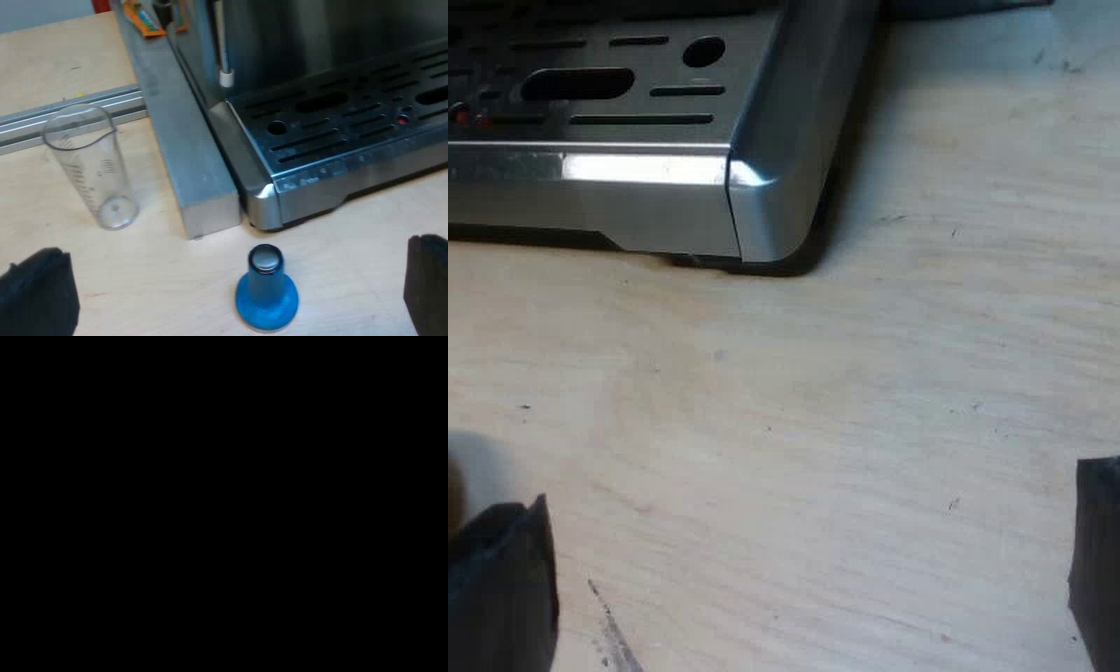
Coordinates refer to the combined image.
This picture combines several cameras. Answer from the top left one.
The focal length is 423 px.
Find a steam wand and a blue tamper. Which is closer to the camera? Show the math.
Steam wand: pixel (222, 42), depth ≈ 38.1 cm
Blue tamper: pixel (266, 290), depth ≈ 30.2 cm
Depths: 30.2 < 38.1
Answer: blue tamper
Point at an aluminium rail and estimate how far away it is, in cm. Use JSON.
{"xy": [27, 129], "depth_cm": 46.8}
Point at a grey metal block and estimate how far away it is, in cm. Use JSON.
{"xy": [189, 161], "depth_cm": 38.5}
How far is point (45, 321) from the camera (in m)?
0.100
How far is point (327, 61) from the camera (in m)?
0.441
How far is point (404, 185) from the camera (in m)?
0.415
